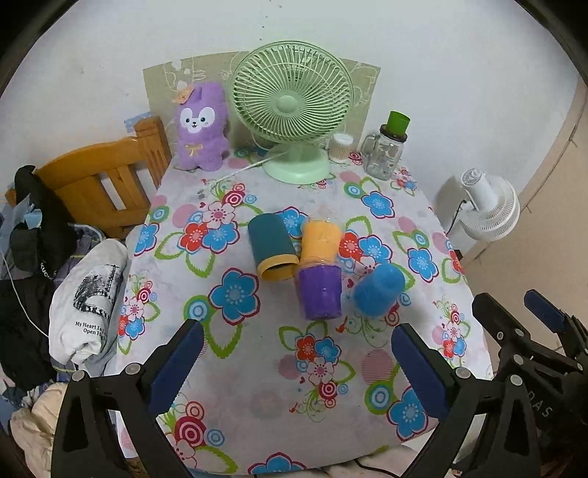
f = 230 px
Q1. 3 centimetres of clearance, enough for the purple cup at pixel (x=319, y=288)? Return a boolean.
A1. false

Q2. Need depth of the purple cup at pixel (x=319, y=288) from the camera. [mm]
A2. 311 millimetres

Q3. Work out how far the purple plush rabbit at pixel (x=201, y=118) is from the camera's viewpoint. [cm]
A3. 41.7 centimetres

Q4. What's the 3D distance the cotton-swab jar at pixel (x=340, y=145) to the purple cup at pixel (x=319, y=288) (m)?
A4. 0.411 metres

